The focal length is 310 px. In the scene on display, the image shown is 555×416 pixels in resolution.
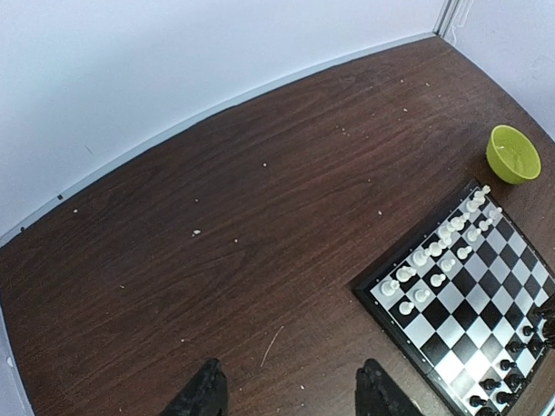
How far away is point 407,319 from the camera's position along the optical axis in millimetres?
329

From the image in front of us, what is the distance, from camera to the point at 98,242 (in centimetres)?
39.2

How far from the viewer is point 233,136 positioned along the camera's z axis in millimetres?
473

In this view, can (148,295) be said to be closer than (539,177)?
Yes

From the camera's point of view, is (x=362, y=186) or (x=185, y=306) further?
(x=362, y=186)

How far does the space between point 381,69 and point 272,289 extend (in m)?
0.482

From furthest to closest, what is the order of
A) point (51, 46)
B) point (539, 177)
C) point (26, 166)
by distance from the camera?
1. point (539, 177)
2. point (26, 166)
3. point (51, 46)

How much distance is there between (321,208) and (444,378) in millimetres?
278

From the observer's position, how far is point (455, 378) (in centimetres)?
29.2

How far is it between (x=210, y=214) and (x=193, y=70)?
0.745 feet

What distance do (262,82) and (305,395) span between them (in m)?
0.505

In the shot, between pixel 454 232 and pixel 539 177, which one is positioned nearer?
pixel 454 232

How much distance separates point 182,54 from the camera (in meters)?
0.397

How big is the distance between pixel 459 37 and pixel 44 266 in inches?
42.19

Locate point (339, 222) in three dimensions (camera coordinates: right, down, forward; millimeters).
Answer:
(83, 19, 406)

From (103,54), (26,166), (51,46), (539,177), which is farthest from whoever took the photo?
(539,177)

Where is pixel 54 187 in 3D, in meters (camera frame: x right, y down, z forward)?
(-0.374, -0.036, 0.420)

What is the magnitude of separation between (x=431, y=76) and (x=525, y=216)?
34.6 cm

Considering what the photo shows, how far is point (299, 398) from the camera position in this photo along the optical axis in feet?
1.003

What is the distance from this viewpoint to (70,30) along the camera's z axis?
27.0cm

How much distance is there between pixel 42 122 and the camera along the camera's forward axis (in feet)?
1.088

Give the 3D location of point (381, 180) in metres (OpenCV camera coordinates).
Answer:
(0.155, -0.042, 0.437)

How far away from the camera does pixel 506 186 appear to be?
434mm
